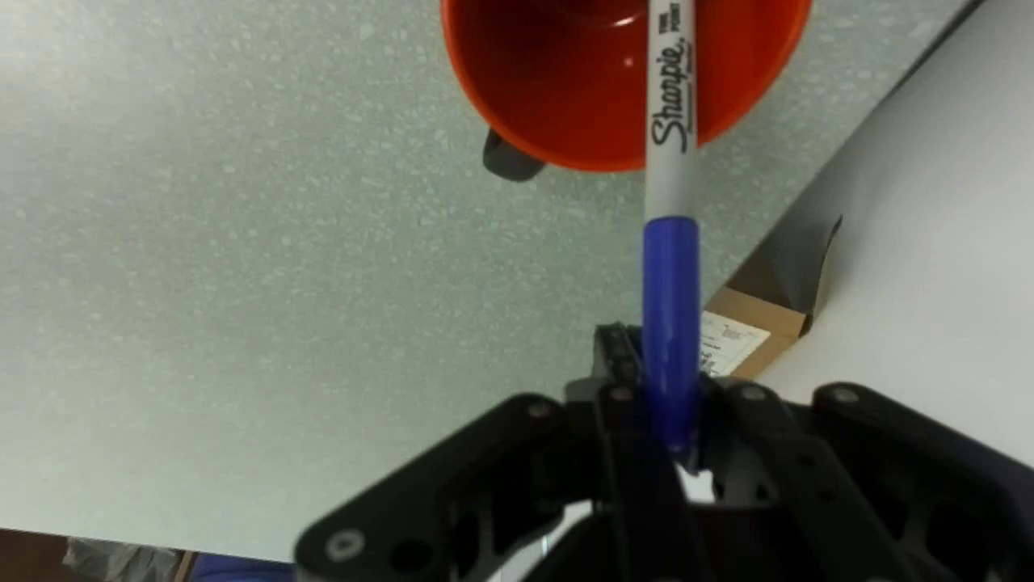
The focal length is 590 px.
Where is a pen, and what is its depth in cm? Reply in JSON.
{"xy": [669, 231], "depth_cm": 13.5}
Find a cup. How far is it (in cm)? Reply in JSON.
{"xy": [547, 55], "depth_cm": 19.6}
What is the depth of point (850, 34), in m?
0.223
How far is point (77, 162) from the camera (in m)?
0.278
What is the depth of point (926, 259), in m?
0.490
